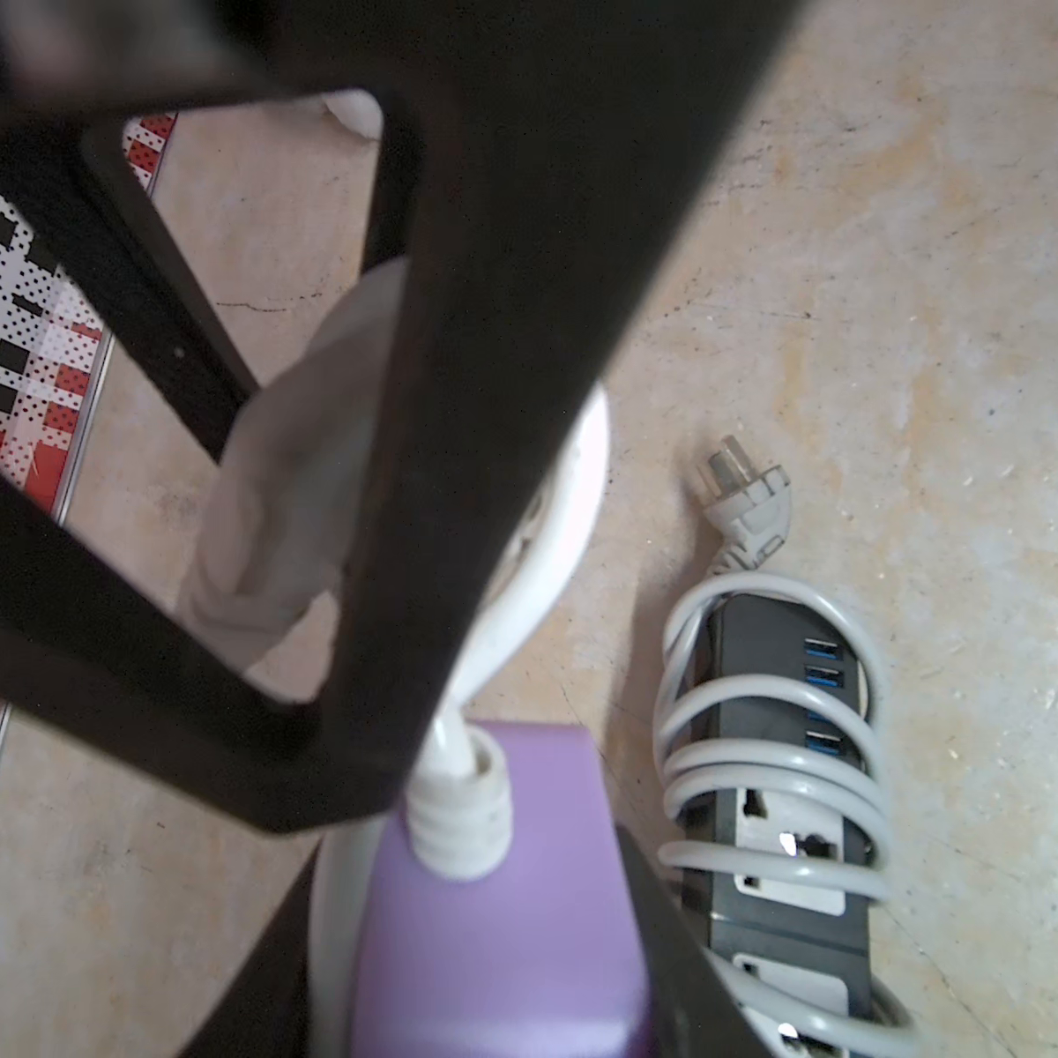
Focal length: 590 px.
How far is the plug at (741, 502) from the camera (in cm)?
22.9
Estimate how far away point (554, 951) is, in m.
0.07
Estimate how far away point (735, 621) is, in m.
0.22
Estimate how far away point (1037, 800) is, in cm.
21.5
